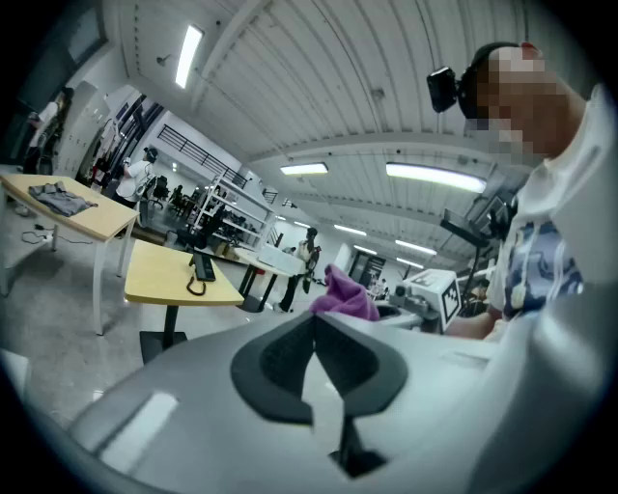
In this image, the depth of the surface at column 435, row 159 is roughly 1.333 m.
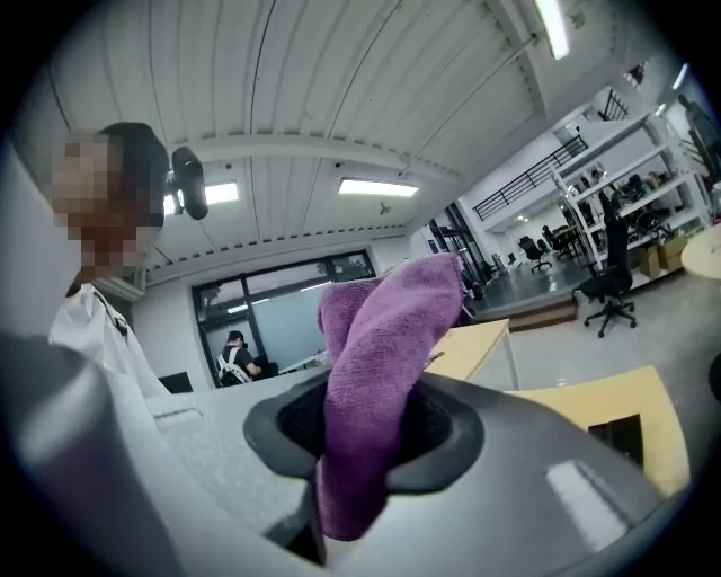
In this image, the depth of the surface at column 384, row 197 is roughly 2.612 m.
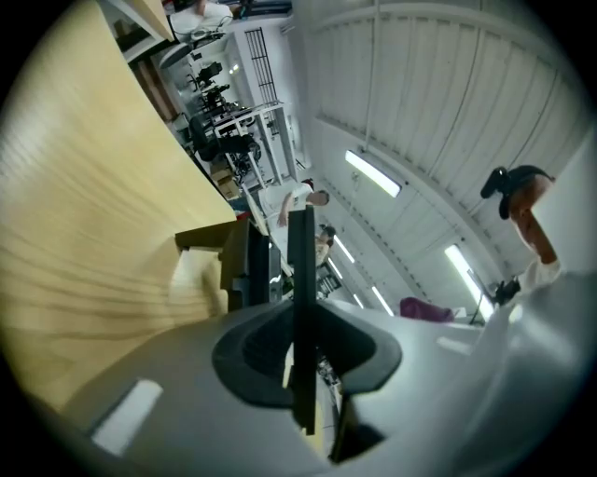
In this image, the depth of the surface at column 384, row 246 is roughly 2.880 m.
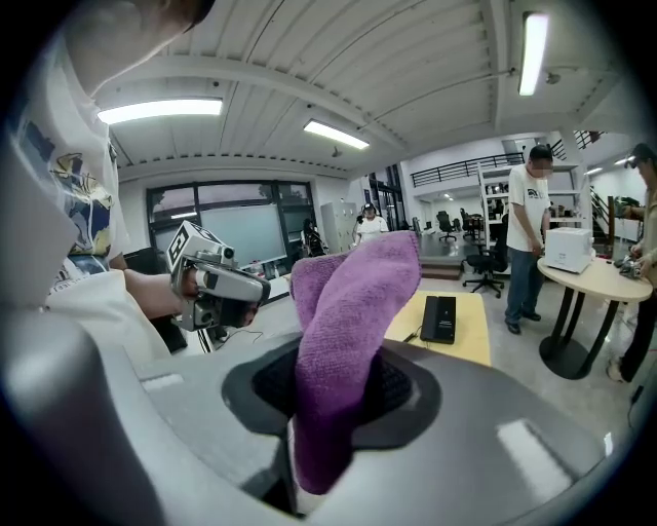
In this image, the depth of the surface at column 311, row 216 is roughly 3.741 m.
